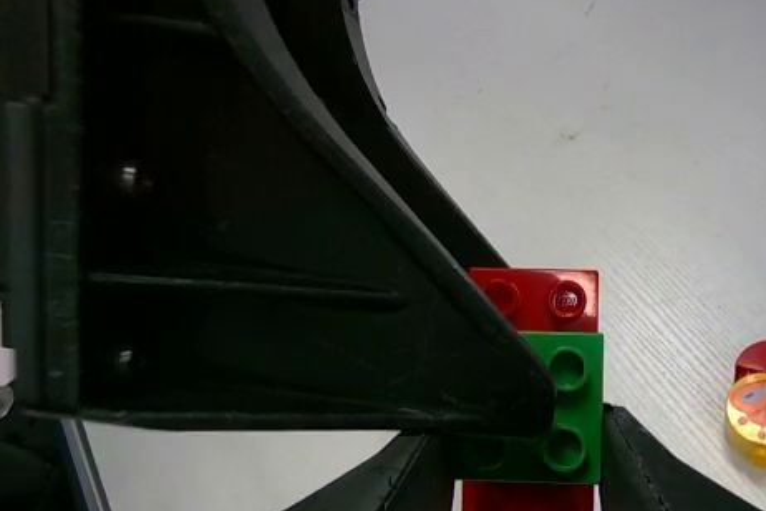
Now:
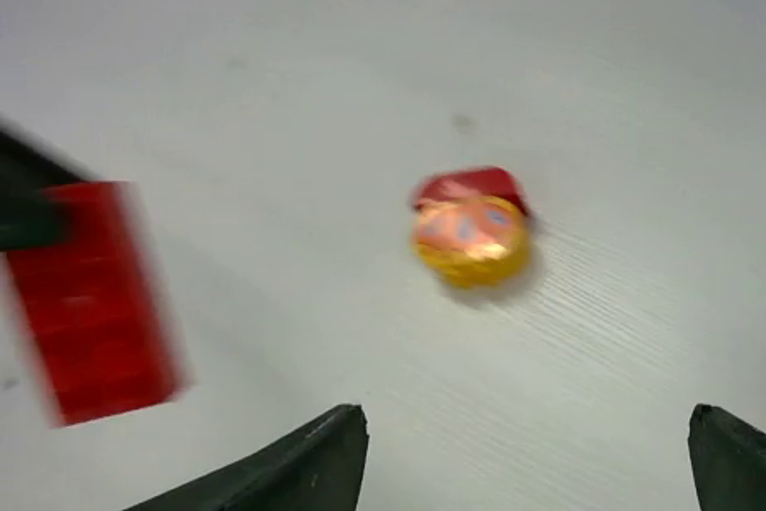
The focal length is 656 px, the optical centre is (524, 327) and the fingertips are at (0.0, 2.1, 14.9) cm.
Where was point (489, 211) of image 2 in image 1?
out of view
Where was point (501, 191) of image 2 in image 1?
out of view
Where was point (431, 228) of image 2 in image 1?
[751, 396]
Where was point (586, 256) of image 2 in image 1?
out of view
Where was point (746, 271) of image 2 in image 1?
out of view
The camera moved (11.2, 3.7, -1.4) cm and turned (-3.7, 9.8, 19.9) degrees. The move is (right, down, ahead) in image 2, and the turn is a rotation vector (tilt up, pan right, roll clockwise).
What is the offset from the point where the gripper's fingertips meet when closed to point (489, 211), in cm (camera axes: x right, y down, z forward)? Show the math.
In image 1: out of view, so can't triangulate
Estimated depth ≈ 35.7 cm
Right of the camera = (x − centre x) × depth ÷ focal length = (489 − 524) × 35.7 ÷ 656 = -1.9 cm
Down from the camera = (y − centre y) × depth ÷ focal length = (211 − 327) × 35.7 ÷ 656 = -6.3 cm
Offset = (right, down, depth) − fingertips = (-1.9, -6.3, 35.7) − (0.0, 2.1, 14.9) = (-1.9, -8.4, 20.8) cm
Between the fingers? no
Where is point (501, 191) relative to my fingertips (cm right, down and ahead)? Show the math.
In image 1: out of view, so can't triangulate
Estimated depth ≈ 35.9 cm
Right of the camera = (x − centre x) × depth ÷ focal length = (501 − 524) × 35.9 ÷ 656 = -1.3 cm
Down from the camera = (y − centre y) × depth ÷ focal length = (191 − 327) × 35.9 ÷ 656 = -7.4 cm
Offset = (right, down, depth) − fingertips = (-1.3, -7.4, 35.9) − (0.0, 2.1, 14.9) = (-1.3, -9.5, 21.0) cm
Between the fingers? no
